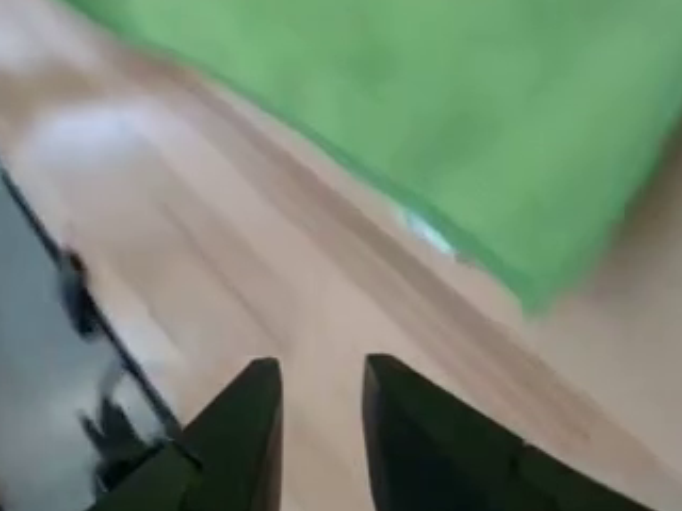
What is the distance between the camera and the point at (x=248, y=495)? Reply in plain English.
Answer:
6.3cm, roughly.
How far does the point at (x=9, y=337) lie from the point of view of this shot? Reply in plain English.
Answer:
Maybe 62.5cm.
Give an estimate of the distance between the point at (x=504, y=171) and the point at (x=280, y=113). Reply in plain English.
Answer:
Somewhere around 8.9cm.
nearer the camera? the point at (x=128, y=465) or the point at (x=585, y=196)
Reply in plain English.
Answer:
It looks like the point at (x=585, y=196) is nearer.
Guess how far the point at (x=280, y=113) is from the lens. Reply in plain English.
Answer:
23.7cm, roughly.
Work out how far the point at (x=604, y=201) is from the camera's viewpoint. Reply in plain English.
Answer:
About 15.8cm from the camera.
